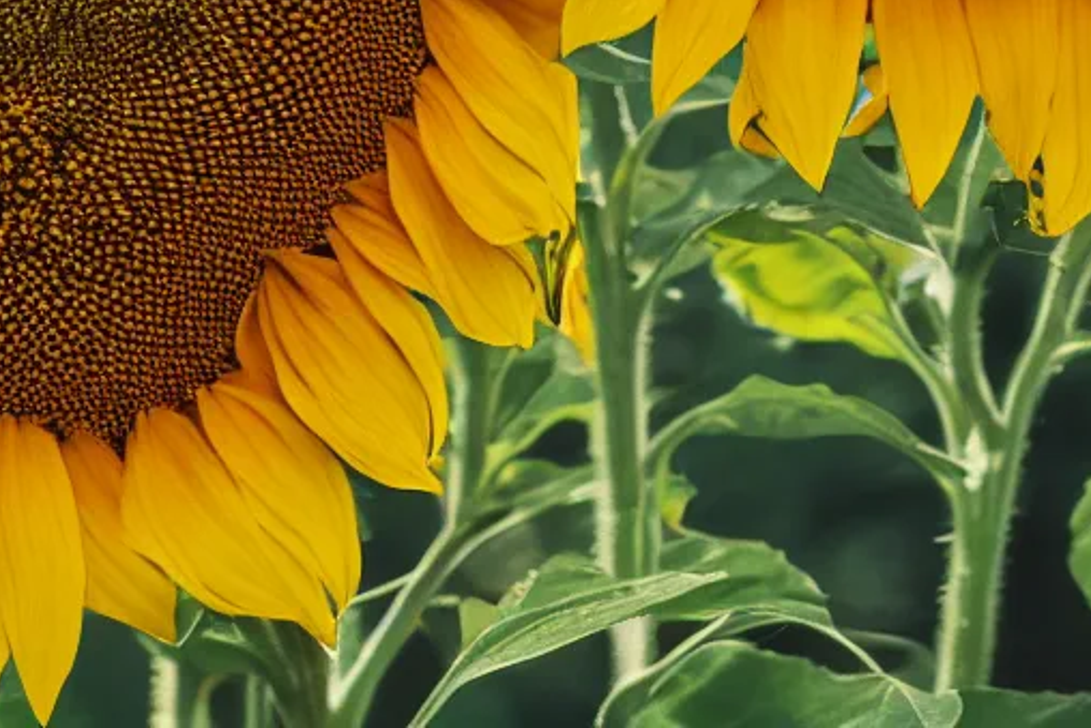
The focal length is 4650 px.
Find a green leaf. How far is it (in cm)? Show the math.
Position in the image: (802, 421)
Opposite edges: (679, 415), (958, 462)
Size in pixels = sqrt((958 - 679)^2 + (462 - 415)^2) = 283 px
Actual size ≈ 7.7 cm
Distance = focal length * actual size / size in pixels = 4650 * 7.7 / 283 = 126.5 cm
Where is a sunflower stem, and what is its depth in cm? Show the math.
Position in the image: (621, 374)
Opposite edges: (611, 89), (632, 677)
Size in pixels = sqrt((632 - 611)^2 + (677 - 89)^2) = 588 px
Actual size ≈ 15.4 cm
Distance = focal length * actual size / size in pixels = 4650 * 15.4 / 588 = 121.8 cm
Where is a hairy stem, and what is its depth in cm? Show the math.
Position in the image: (1001, 445)
Opposite edges: (939, 688), (1089, 220)
Size in pixels = sqrt((1089 - 939)^2 + (688 - 220)^2) = 491 px
Actual size ≈ 13.0 cm
Distance = focal length * actual size / size in pixels = 4650 * 13.0 / 491 = 123.1 cm
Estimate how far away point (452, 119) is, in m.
1.08
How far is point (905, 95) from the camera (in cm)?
109.5
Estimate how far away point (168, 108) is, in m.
1.05
